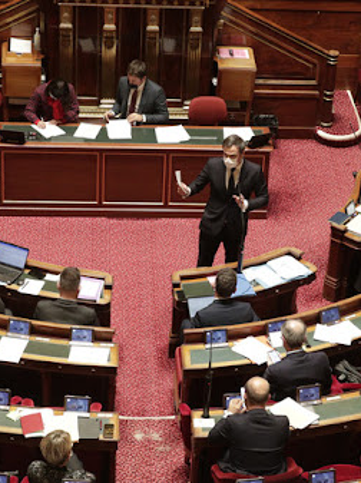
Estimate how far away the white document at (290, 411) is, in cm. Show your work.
Endpoints: (267, 408), (319, 417)
True size ≈ 32.1 cm
Size in pixels = √((319 - 267)² + (417 - 408)²) = 53 px
Focal length ≈ 1060 px
Distance from the camera = focal length · true size / size in pixels = 1060 · 32.1 / 53 = 642.0 cm
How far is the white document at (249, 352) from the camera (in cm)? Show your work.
Endpoints: (234, 341), (268, 361)
True size ≈ 25.8 cm
Size in pixels = √((268 - 234)² + (361 - 341)²) = 39 px
Distance from the camera = focal length · true size / size in pixels = 1060 · 25.8 / 39 = 701.2 cm
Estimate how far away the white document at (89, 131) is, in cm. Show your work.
Endpoints: (73, 136), (102, 125)
True size ≈ 28.7 cm
Size in pixels = √((102 - 73)² + (136 - 125)²) = 31 px
Distance from the camera = focal length · true size / size in pixels = 1060 · 28.7 / 31 = 981.4 cm
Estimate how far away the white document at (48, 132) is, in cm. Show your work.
Endpoints: (31, 125), (65, 133)
True size ≈ 32.1 cm
Size in pixels = √((65 - 31)² + (133 - 125)²) = 35 px
Distance from the camera = focal length · true size / size in pixels = 1060 · 32.1 / 35 = 972.2 cm
